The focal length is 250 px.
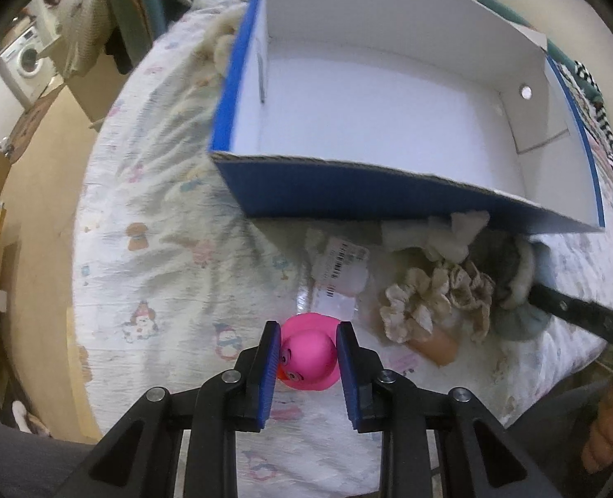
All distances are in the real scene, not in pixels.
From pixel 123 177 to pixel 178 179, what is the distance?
2.65 inches

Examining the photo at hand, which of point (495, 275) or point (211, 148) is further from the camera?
point (495, 275)

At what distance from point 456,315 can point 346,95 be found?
228 millimetres

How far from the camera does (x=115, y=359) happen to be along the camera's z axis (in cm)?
13.4

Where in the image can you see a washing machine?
(24, 62)

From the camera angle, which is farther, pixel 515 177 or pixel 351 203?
pixel 515 177

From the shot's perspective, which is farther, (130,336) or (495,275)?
(495,275)

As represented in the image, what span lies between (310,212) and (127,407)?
19.5 cm

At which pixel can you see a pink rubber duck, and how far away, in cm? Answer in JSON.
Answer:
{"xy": [308, 358], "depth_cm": 11.3}

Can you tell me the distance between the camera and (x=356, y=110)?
0.711 feet

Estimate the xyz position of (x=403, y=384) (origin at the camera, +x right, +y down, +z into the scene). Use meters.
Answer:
(0.033, 0.045, 0.072)

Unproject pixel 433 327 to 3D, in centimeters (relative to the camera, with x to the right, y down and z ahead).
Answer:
(9.7, 5.9, 17.0)

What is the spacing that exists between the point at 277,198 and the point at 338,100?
148 mm

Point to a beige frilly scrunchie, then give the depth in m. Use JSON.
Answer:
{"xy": [434, 303], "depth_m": 0.158}

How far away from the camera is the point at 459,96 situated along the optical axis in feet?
0.76

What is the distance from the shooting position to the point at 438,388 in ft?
0.52

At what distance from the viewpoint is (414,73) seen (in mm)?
229

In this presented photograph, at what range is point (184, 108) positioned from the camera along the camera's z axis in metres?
0.22

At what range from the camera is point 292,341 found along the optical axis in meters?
0.12

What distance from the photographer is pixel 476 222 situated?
13.1cm
